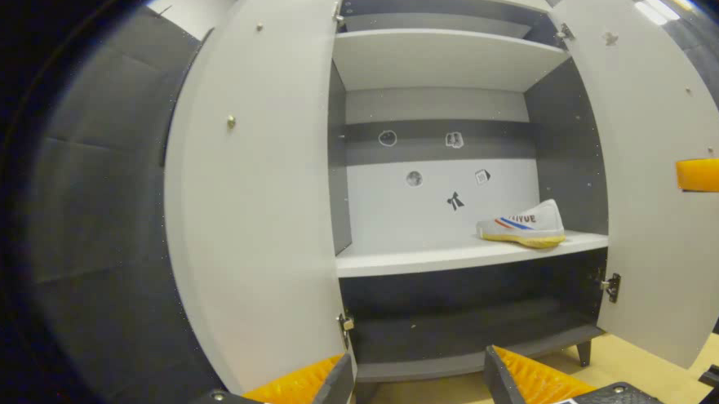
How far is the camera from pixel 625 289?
23.3cm

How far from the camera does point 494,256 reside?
1.061 ft

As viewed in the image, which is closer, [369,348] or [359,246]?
[369,348]

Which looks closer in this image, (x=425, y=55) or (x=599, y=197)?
(x=599, y=197)

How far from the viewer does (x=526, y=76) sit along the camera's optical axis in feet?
1.433

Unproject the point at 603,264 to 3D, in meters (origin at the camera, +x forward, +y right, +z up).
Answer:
(0.302, 0.432, -0.118)

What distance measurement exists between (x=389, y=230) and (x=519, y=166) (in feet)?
1.138

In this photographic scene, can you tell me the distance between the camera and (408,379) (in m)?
0.311

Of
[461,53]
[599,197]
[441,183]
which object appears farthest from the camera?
[441,183]

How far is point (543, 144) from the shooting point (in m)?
0.474

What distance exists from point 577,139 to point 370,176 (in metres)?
0.454

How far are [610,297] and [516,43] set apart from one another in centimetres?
56.4

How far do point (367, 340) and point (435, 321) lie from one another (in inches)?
6.15

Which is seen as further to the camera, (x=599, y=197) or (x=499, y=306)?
(x=499, y=306)

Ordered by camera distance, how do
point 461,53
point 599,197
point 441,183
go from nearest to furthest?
point 599,197
point 461,53
point 441,183

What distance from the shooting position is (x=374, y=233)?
22.69 inches

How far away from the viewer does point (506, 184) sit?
1.705 ft

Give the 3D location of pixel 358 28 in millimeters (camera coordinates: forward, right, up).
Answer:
(529, -31, 499)

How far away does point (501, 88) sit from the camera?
0.526m

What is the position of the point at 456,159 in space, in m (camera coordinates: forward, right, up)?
(0.550, 0.214, 0.112)

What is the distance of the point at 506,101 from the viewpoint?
53.0 centimetres

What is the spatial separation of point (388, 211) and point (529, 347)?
42.5 centimetres

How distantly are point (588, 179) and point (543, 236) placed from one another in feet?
0.633
